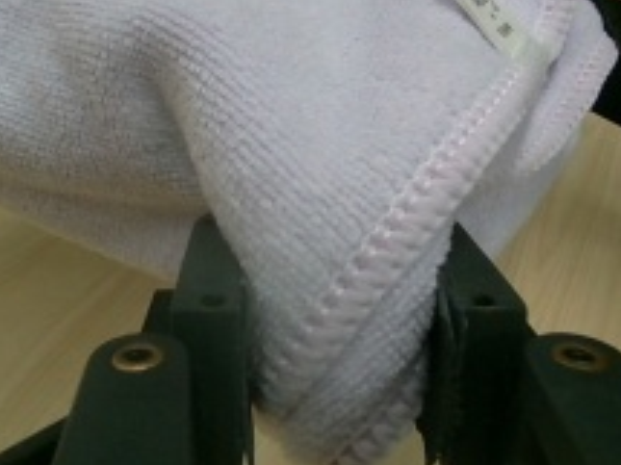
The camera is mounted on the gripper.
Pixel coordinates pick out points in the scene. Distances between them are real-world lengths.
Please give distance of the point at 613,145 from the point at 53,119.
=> about 42.0 centimetres
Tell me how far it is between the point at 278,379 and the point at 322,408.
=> about 0.7 centimetres
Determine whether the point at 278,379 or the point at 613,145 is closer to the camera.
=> the point at 278,379
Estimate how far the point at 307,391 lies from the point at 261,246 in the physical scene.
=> about 2.1 centimetres
